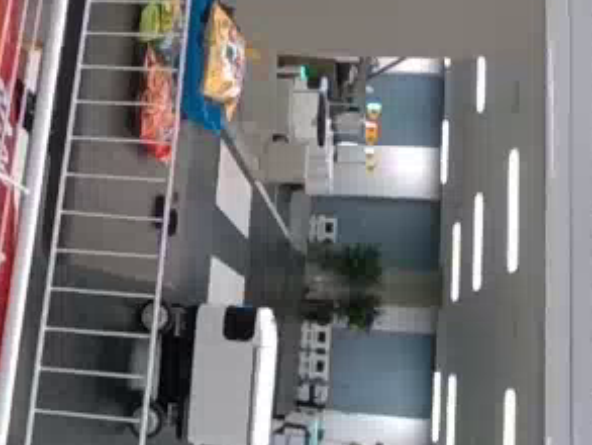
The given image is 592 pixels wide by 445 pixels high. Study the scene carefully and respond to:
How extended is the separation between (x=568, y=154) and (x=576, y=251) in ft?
0.201

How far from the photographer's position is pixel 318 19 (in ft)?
6.783

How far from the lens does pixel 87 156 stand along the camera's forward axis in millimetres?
1159

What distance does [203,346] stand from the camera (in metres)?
4.121

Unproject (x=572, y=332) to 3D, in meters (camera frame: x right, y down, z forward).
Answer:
(0.161, 0.064, 0.491)

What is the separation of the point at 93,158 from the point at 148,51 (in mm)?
263

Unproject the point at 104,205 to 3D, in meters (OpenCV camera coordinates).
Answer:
(-0.305, -0.028, 1.244)

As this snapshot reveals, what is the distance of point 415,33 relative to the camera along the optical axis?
208.2 centimetres

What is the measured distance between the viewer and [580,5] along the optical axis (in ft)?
1.756

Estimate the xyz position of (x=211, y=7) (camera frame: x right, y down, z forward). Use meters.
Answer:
(-0.168, -0.425, 1.538)

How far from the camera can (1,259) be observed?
518 millimetres

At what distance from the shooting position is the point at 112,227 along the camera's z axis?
128.6 centimetres

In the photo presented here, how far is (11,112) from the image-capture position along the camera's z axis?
509mm

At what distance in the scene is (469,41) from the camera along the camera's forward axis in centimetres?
208.6
